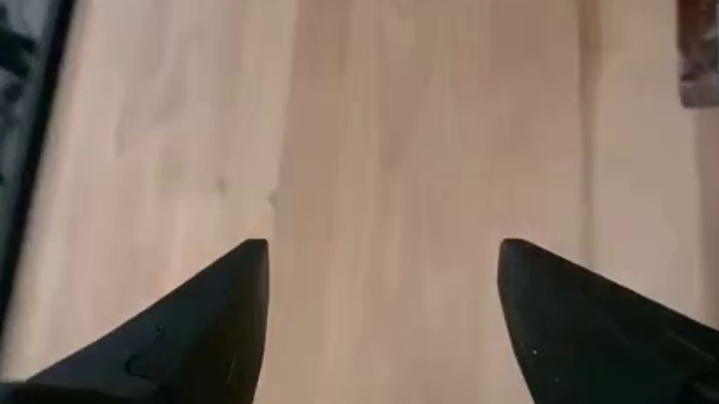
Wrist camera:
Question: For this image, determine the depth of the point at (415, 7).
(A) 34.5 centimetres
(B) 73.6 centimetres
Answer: (A)

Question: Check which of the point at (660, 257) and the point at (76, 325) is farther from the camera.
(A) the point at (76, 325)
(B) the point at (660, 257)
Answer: (A)

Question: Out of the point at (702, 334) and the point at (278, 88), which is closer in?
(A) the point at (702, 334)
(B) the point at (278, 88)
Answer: (A)

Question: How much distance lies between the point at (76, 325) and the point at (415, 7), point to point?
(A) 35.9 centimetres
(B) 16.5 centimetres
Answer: (A)

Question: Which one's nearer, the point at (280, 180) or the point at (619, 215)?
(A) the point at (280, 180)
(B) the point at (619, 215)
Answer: (B)

